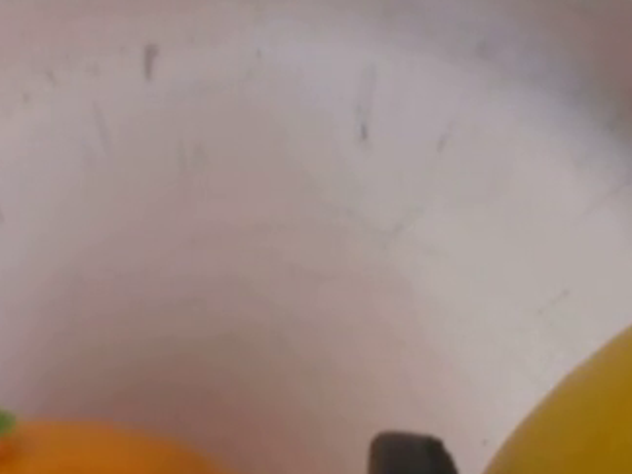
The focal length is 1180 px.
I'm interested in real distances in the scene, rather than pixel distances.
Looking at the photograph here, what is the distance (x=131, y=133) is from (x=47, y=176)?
0.52 inches

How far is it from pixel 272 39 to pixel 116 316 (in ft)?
0.15

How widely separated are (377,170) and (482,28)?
0.080ft

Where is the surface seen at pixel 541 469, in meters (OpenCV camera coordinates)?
(0.019, 0.020, 0.100)

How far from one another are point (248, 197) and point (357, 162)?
0.02 m

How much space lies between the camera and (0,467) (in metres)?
0.12

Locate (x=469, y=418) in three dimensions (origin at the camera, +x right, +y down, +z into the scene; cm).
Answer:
(2.3, 2.7, 17.8)

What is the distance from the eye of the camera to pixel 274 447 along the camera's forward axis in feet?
0.58

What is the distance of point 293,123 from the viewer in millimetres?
168

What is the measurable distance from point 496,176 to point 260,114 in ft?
0.12

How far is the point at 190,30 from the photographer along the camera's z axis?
164 mm

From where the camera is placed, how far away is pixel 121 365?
0.17 meters

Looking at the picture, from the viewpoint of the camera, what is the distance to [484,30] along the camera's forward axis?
165mm

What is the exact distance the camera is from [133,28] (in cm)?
16.2

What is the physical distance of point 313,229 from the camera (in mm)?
171

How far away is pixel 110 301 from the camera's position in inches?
6.69

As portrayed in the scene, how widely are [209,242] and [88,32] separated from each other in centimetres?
3.4

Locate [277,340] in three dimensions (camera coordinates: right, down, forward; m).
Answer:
(-0.006, 0.015, 0.173)
